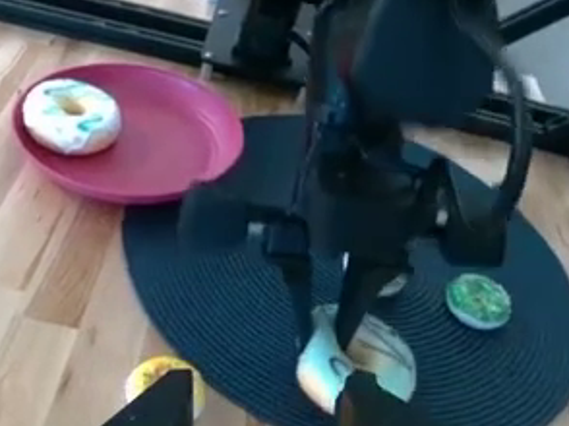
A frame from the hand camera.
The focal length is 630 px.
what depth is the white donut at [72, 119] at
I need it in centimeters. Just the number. 51.7
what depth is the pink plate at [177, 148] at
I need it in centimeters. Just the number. 56.9
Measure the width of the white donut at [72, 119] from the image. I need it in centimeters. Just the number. 7.9
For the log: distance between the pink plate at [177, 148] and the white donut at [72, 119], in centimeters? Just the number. 9.8
